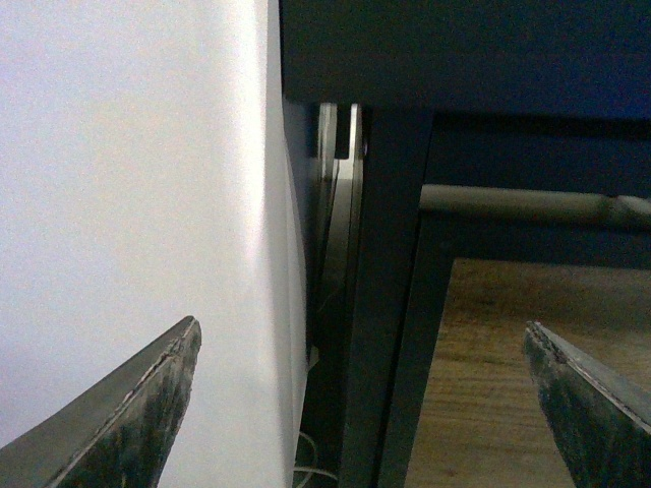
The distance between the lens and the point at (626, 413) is 7.1 cm.
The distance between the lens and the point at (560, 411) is 8.7 cm.
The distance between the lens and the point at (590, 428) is 7.9 cm.
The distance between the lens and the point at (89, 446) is 6.1 cm.
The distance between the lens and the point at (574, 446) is 8.3 cm.
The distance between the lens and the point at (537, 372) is 9.5 cm.
